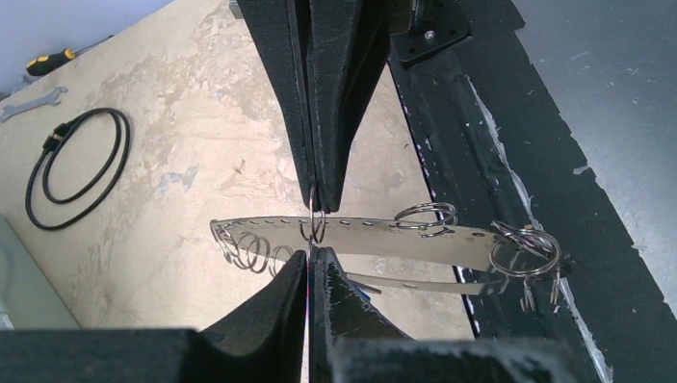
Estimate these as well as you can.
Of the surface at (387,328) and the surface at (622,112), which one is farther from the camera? The surface at (622,112).
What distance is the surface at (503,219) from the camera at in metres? 0.302 metres.
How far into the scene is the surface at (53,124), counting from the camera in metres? 0.640 metres.
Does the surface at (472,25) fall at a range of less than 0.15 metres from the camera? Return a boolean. False
